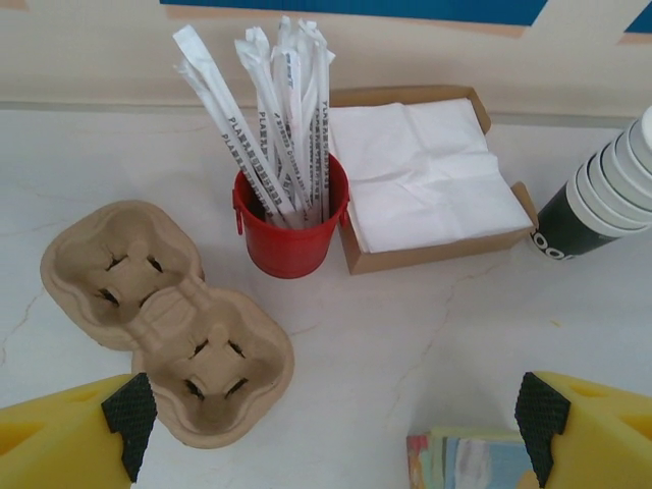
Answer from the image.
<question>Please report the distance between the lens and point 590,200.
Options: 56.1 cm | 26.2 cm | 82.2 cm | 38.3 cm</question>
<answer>38.3 cm</answer>
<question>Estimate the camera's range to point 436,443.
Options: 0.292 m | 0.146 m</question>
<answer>0.292 m</answer>
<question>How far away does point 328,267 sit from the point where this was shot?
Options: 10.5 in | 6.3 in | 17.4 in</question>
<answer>17.4 in</answer>
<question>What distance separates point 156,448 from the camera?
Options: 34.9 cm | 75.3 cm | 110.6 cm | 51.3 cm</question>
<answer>34.9 cm</answer>
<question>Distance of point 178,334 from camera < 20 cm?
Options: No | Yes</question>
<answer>No</answer>
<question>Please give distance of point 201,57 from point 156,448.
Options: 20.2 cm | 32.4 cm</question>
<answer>32.4 cm</answer>
